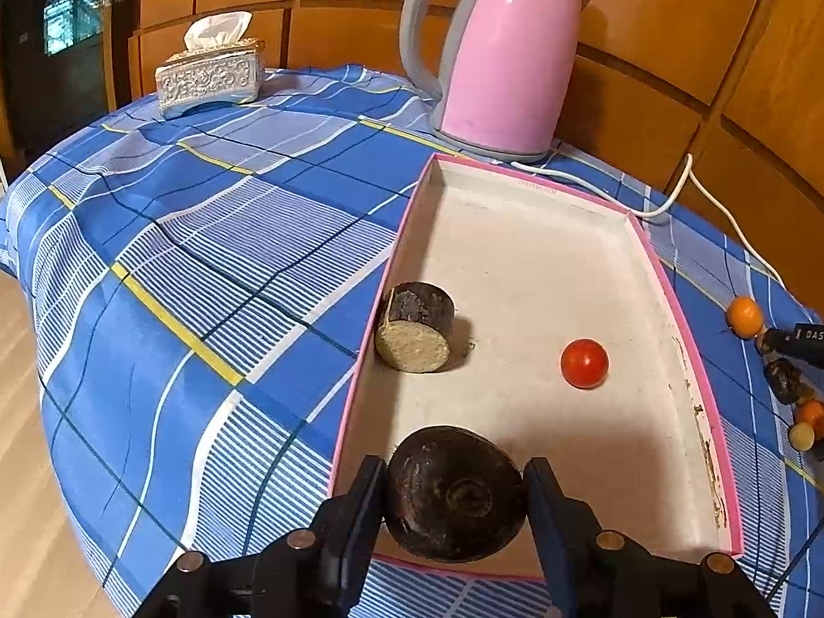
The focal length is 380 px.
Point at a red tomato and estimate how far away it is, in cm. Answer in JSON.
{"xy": [583, 363], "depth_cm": 18.9}
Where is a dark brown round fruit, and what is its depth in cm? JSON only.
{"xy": [454, 507], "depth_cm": 9.7}
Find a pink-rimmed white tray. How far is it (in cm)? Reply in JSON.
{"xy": [550, 272], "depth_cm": 26.5}
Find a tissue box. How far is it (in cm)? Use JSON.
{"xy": [210, 76], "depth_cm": 35.8}
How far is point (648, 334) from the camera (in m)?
0.248
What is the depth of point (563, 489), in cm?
16.7
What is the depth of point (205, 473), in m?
0.152
